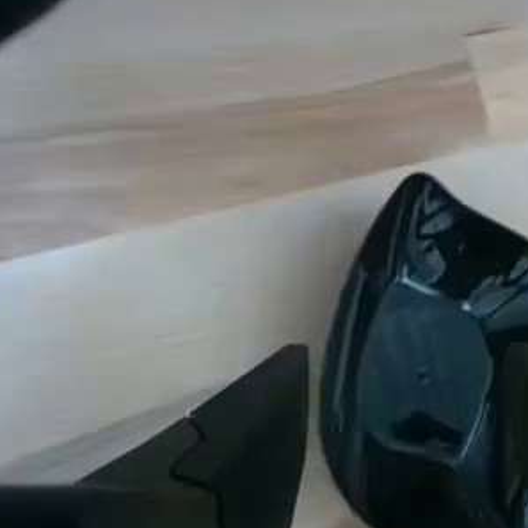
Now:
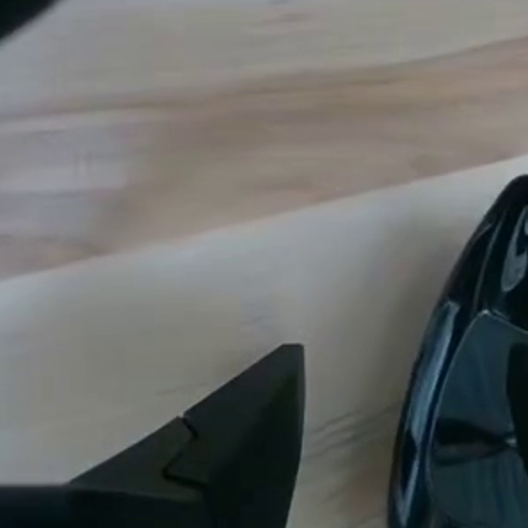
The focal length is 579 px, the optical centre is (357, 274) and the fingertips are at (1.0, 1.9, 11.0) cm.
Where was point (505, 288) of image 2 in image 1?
[411, 261]
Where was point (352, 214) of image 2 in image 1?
[293, 205]
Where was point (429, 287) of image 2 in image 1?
[345, 258]
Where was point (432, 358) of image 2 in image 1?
[347, 306]
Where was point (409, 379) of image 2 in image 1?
[331, 323]
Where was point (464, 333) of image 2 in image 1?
[384, 295]
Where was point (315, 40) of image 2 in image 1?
[263, 75]
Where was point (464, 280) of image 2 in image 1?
[373, 253]
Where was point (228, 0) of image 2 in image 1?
[197, 48]
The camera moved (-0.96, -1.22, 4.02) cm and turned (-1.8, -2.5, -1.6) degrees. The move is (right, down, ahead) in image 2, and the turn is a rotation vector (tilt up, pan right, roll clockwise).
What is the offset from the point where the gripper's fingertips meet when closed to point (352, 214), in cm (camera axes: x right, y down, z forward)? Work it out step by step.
In image 1: (293, 205)
Lens distortion: small
With the camera's turn undone = (293, 205) rotated by (1.8, 2.5, 1.6) degrees = (320, 185)
Parallax in x = 320 − 352 = -32 px
Pixels from centre = 320 − 357 = -37 px
Depth = (focal length × move right − pixels from centre × move ahead) / parallax = (579 × (-0.96) − (-37) × 4.02) / (-32) = (-555.84 − (-148.74)) / (-32) = -407.1 / (-32) = 12.7 cm
Right of the camera = (x − centre x) × depth / focal length = (352 − 357) × 12.7 / 579 = -0.1 cm
Down from the camera = (y − centre y) × depth / focal length = (214 − 274) × 12.7 / 579 = -1.3 cm
Offset = (right, down, depth) − fingertips = (-0.1, -1.3, 12.7) − (1.0, 1.9, 11.0) = (-1.1, -3.2, 1.7) cm
Would the fingertips close on that exact spot? no
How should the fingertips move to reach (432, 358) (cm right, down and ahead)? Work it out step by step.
In image 1: (347, 306)
Lens distortion: small
With the camera's turn undone = (347, 306) rotated by (1.8, 2.5, 1.6) degrees = (372, 288)
Parallax in y = 288 − 358 = -70 px
Pixels from centre = 288 − 274 = 14 px
Depth = (focal length × move down − pixels from centre × move ahead) / parallax = (579 × (-1.22) − 14 × 4.02) / (-70) = (-706.38 − 56.28) / (-70) = -762.66 / (-70) = 10.9 cm
Right of the camera = (x − centre x) × depth / focal length = (432 − 357) × 10.9 / 579 = 1.4 cm
Down from the camera = (y − centre y) × depth / focal length = (358 − 274) × 10.9 / 579 = 1.6 cm
Offset = (right, down, depth) − fingertips = (1.4, 1.6, 10.9) − (1.0, 1.9, 11.0) = (0.4, -0.3, -0.1) cm
Would the fingertips close on that exact spot? yes
